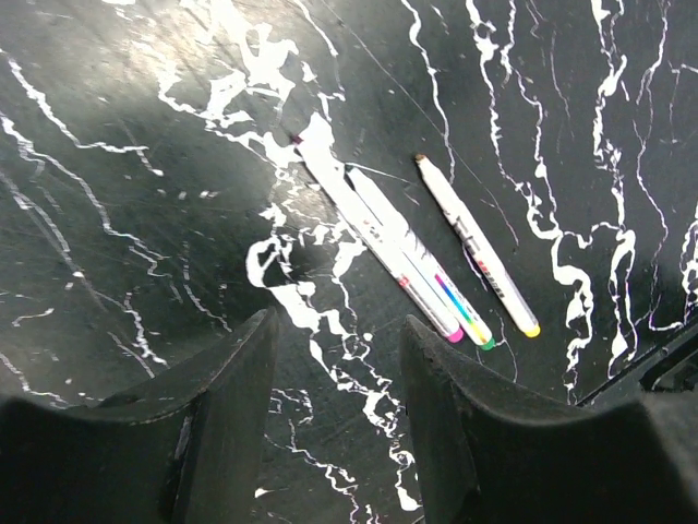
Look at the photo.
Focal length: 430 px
Query: How far must I translate sideways so my jaws align with the white pen at pixel x=459, y=217 (mm)? Format: JSON Use signs: + is right.
Result: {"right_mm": 56}
Query: By how much should the gripper move forward to bring its tips level with the white pen at pixel x=459, y=217 (mm)? Format: JSON
Result: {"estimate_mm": 63}
